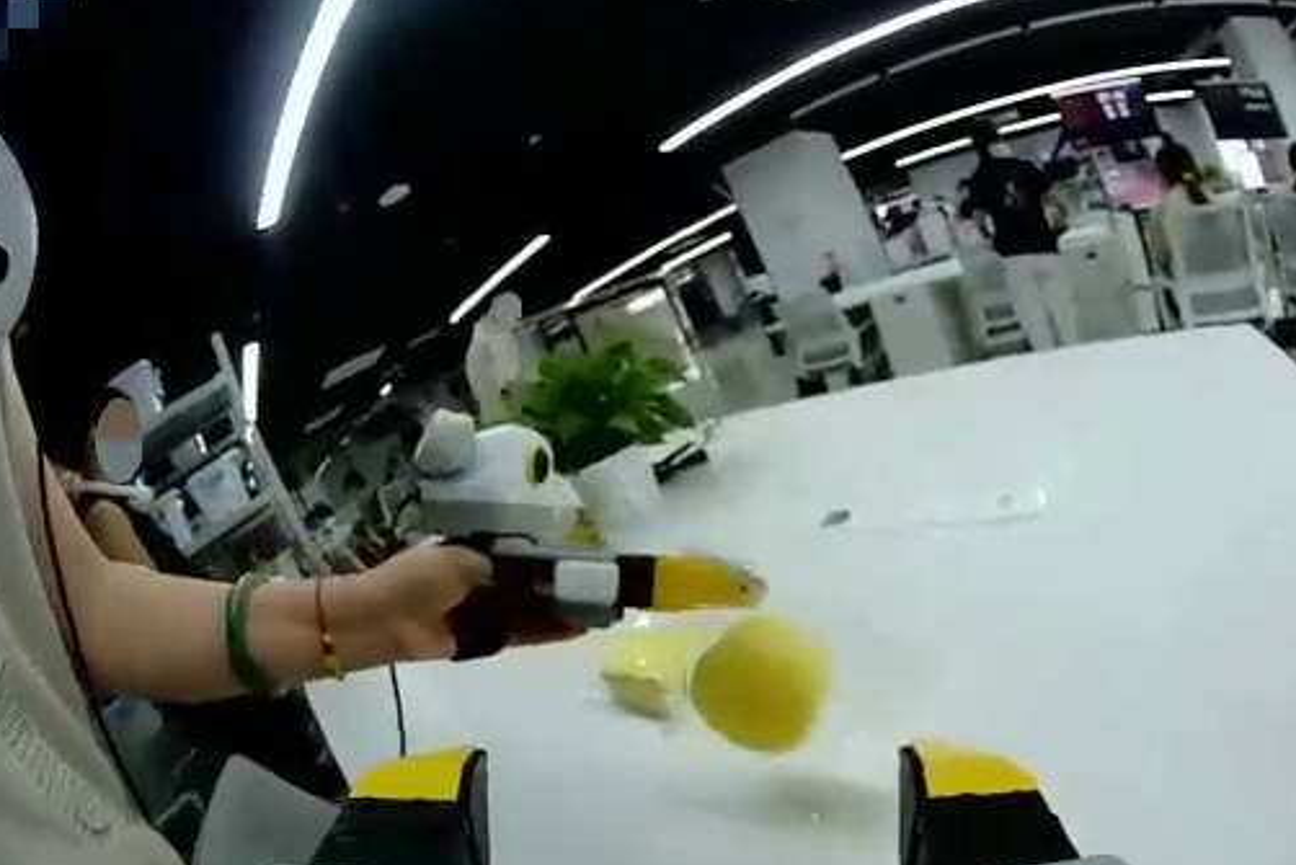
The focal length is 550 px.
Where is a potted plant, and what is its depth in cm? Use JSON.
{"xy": [602, 406], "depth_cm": 89.6}
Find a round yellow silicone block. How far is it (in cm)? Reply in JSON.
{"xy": [765, 677], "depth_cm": 28.1}
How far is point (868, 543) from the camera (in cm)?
57.7
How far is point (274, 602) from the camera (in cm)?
24.9
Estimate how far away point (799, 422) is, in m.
1.122
